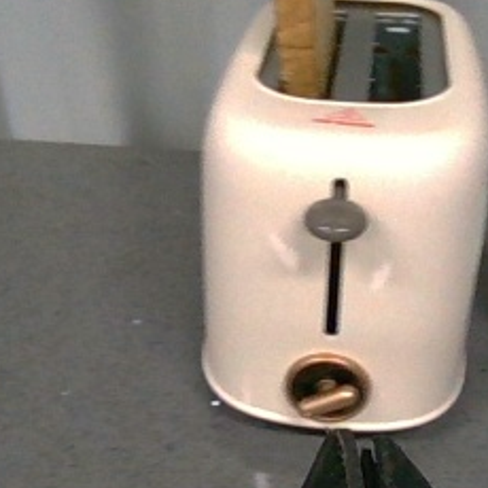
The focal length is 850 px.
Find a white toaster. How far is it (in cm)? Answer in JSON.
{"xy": [346, 200], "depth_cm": 32.6}
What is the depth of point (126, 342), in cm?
48.2
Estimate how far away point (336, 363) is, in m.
0.373
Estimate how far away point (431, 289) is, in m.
0.360
